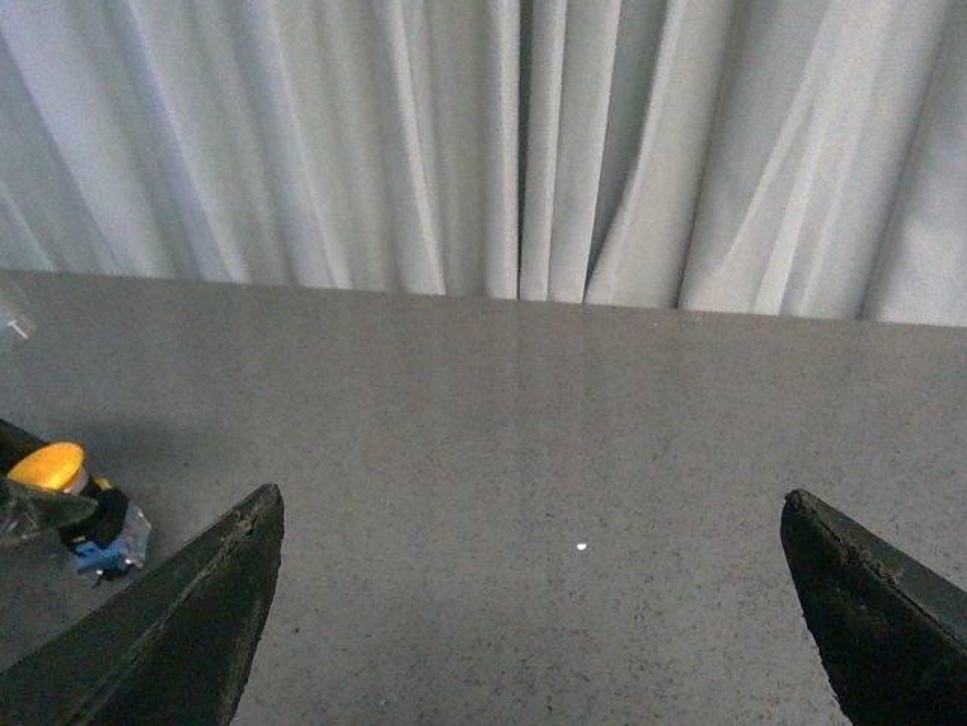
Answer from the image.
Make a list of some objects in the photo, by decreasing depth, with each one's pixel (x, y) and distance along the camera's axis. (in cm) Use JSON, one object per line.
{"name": "white curtain", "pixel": [807, 158], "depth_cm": 51.4}
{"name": "yellow round lid", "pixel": [55, 466], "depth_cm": 31.8}

